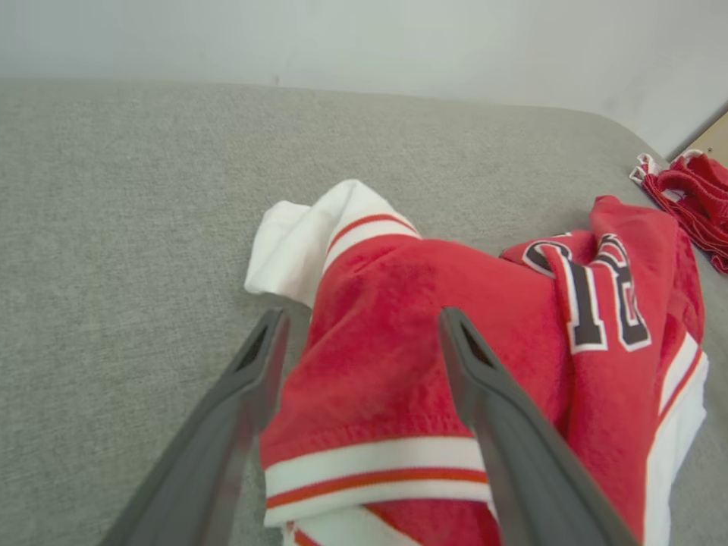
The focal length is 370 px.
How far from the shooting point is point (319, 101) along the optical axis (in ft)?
0.972

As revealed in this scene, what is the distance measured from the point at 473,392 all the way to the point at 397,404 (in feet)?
0.094

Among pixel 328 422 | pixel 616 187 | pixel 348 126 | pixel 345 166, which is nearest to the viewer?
pixel 328 422

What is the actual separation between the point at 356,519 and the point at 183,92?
0.876 ft

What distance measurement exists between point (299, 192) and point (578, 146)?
0.336 meters

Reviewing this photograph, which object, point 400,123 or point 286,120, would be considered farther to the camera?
point 400,123

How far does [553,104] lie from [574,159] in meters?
0.466

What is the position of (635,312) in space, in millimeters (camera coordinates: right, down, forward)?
(95, 14, 132)

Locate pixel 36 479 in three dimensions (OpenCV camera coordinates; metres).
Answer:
(-0.099, 0.063, 0.107)

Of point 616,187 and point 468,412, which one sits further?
point 616,187

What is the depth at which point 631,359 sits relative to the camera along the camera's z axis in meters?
0.121

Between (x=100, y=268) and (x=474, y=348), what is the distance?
0.487 ft

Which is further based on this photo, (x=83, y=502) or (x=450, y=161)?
(x=450, y=161)

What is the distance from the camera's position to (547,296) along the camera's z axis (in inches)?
4.98

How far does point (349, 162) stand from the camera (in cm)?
24.4

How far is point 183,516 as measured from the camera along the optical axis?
55 millimetres

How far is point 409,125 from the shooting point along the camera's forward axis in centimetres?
30.9

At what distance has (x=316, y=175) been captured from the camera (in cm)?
22.5

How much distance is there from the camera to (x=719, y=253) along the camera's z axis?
33.1 centimetres

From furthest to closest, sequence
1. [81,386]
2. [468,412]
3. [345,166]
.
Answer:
1. [345,166]
2. [81,386]
3. [468,412]

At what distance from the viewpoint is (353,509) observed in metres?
0.099

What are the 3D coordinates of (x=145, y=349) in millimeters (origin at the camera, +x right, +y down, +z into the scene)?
(-81, 29, 137)

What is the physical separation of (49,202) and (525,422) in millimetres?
203
